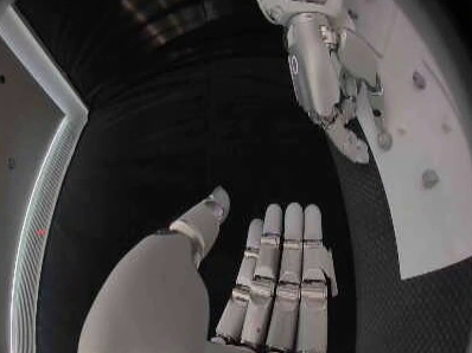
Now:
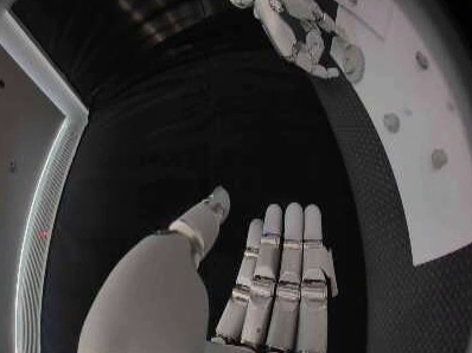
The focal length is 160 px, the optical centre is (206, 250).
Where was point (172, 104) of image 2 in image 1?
[172, 107]
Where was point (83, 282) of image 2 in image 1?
[80, 281]
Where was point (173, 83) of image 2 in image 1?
[173, 85]
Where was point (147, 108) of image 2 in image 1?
[147, 109]
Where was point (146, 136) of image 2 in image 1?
[146, 137]
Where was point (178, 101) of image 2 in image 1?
[178, 103]
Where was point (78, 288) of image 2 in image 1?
[76, 287]
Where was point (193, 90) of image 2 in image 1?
[193, 93]
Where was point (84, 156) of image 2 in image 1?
[83, 156]
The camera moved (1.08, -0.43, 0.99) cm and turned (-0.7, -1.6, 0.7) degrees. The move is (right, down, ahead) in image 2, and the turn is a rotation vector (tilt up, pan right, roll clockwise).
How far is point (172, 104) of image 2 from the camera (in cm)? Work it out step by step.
In image 1: (172, 107)
Lens distortion: too large to triangulate
Depth: about 75.8 cm
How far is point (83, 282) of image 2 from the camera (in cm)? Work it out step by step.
In image 1: (80, 281)
Lens distortion: too large to triangulate
Depth: about 71.9 cm
